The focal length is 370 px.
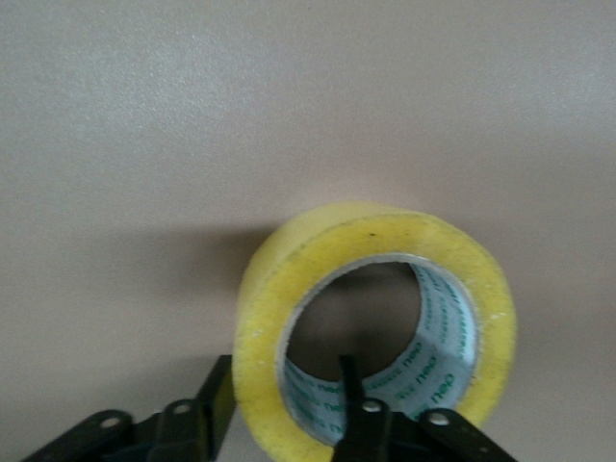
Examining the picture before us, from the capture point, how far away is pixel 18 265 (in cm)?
14.4

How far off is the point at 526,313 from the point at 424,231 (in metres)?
0.107

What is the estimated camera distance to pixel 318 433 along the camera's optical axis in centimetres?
14.2

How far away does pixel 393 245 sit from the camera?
0.126 m

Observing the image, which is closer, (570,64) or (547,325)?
(570,64)

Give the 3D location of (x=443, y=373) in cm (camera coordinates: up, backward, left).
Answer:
(-5.8, -15.6, -5.6)

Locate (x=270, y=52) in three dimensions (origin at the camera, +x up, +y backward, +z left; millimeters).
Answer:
(73, -148, 16)

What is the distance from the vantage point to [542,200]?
0.182m

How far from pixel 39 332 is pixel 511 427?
0.236 metres

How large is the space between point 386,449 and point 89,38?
0.546ft

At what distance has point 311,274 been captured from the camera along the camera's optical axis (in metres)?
0.124

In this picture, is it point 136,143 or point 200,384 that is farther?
point 200,384

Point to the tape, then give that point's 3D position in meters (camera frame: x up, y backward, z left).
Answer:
(386,232), at (0.001, -0.125, -0.025)

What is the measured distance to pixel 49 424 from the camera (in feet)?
0.513

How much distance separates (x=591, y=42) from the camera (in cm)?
17.2

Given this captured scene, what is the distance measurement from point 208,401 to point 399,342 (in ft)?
0.321

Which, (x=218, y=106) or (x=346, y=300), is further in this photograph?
(x=346, y=300)

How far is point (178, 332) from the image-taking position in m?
0.160
